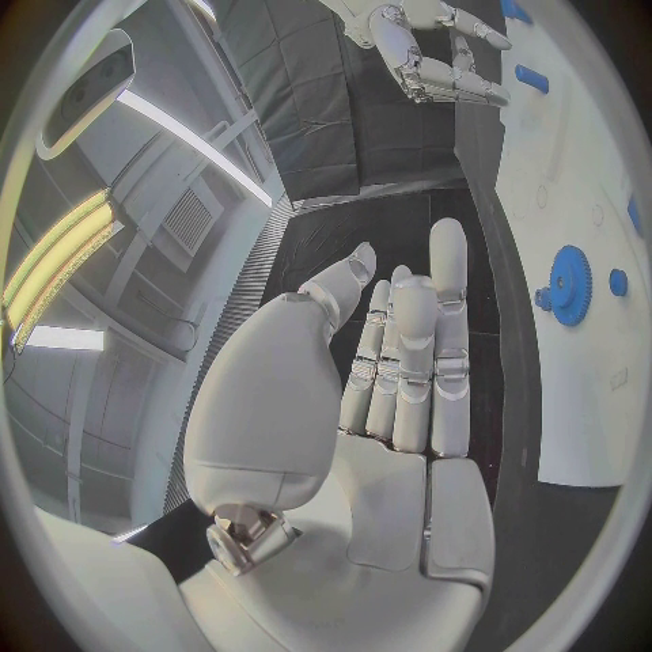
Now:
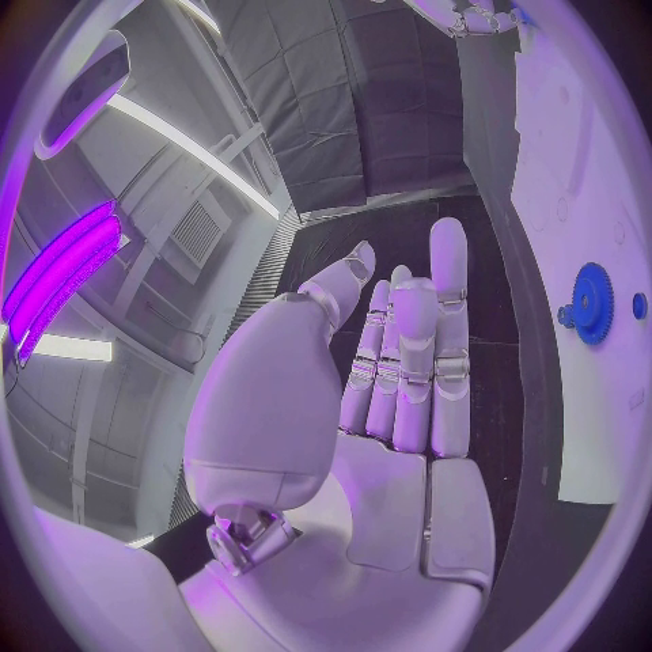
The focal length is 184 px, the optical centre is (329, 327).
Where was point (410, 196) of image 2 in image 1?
[403, 187]
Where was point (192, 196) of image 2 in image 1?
[184, 183]
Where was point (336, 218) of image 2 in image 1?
[328, 206]
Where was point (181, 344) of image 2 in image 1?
[173, 333]
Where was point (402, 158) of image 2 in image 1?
[396, 149]
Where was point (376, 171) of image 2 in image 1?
[370, 161]
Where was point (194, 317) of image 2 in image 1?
[186, 305]
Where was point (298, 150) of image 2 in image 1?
[291, 138]
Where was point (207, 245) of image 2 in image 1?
[199, 232]
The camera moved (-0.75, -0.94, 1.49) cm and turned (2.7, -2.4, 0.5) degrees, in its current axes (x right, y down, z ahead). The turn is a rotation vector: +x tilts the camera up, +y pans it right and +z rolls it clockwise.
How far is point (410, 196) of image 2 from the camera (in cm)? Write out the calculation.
Match in image 1: (403, 187)
Lens distortion: too large to triangulate
Depth by eye ≈ 105.7 cm
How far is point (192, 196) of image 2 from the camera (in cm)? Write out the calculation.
Match in image 1: (184, 183)
Lens distortion: too large to triangulate
Depth by eye ≈ 121.3 cm
